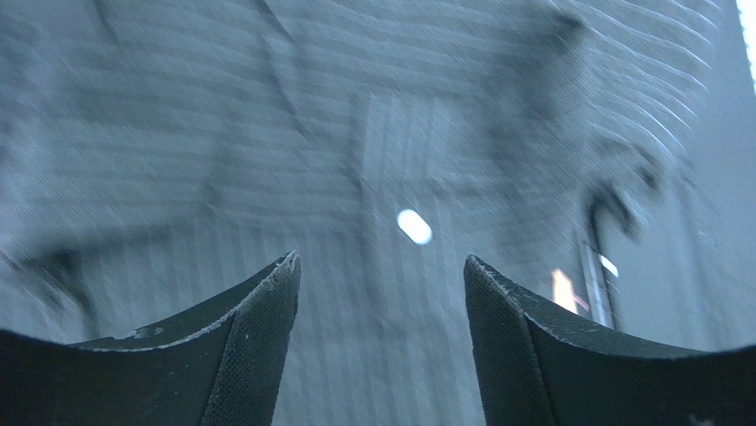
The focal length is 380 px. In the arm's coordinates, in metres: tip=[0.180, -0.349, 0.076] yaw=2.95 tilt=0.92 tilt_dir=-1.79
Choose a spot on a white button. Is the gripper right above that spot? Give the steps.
White button: at (413, 225)
Where the gripper would land: (378, 255)
Offset right in the image ~ 0.020 m
Offset up in the image ~ 0.017 m
Image right, in the arm's axes = (cos(yaw), sin(yaw)) = (cos(2.95), sin(2.95)) = (-0.982, 0.190)
Image up, in the arm's axes = (-sin(yaw), cos(yaw)) = (-0.190, -0.982)
Move = offset right * image right + offset up * image up = 0.020 * (-0.982, 0.190) + 0.017 * (-0.190, -0.982) = (-0.023, -0.013) m
Goal = tip + move = (0.180, -0.349) + (-0.023, -0.013) = (0.157, -0.362) m
Distance to move = sqrt((-0.023)**2 + (-0.013)**2) = 0.026 m
Lined up (within 0.02 m)? 0.026 >= 0.02, so no
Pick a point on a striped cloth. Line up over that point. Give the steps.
Striped cloth: at (232, 131)
Where the gripper would land: (378, 255)
Offset right in the image ~ -0.082 m
Offset up in the image ~ 0.070 m
Image right, in the arm's axes = (cos(yaw), sin(yaw)) = (cos(2.95), sin(2.95)) = (-0.982, 0.190)
Image up, in the arm's axes = (-sin(yaw), cos(yaw)) = (-0.190, -0.982)
Move = offset right * image right + offset up * image up = -0.082 * (-0.982, 0.190) + 0.070 * (-0.190, -0.982) = (0.067, -0.084) m
Goal = tip + move = (0.180, -0.349) + (0.067, -0.084) = (0.247, -0.433) m
Distance to move = sqrt(0.067**2 + (-0.084)**2) = 0.107 m
Lined up already (within 0.02 m)? 0.107 >= 0.02, so no
